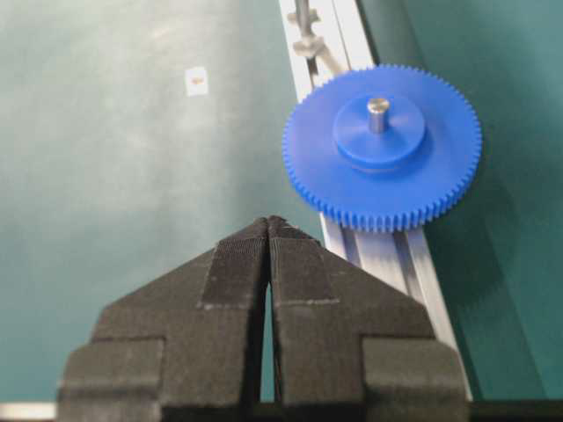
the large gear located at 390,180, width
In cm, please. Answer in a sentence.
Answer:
For the large gear located at 390,180, the width is 11.6 cm.
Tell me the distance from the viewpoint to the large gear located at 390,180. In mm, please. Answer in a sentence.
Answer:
Seen from the camera, the large gear located at 390,180 lies at a depth of 330 mm.
